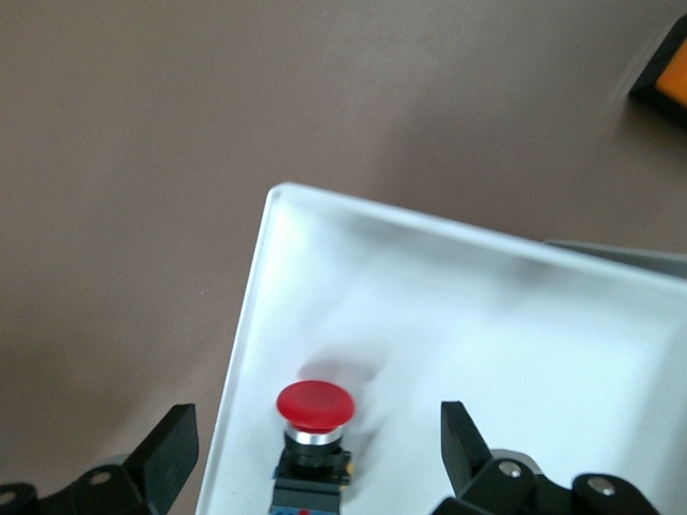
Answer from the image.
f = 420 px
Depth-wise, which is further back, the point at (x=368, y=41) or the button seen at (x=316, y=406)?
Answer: The point at (x=368, y=41)
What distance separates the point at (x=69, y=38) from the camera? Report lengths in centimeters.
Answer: Approx. 34.1 cm
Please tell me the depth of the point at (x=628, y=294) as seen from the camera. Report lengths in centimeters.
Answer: Approx. 21.0 cm
